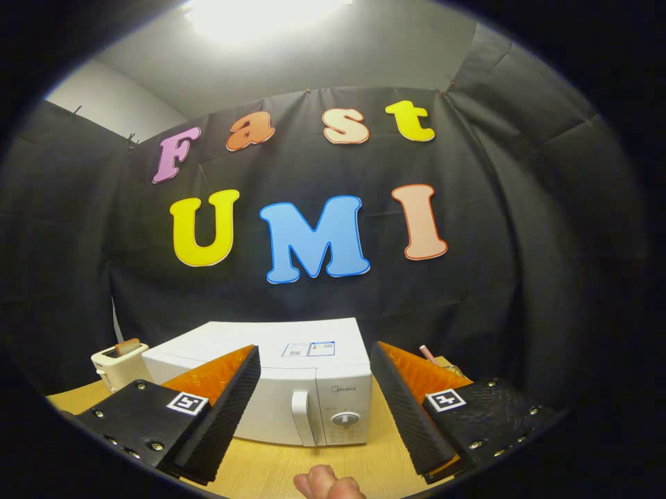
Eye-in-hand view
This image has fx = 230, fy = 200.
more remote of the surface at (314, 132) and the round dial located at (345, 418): the surface at (314, 132)
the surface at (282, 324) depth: 0.51 metres
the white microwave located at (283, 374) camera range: 0.25 metres
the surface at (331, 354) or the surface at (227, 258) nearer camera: the surface at (331, 354)
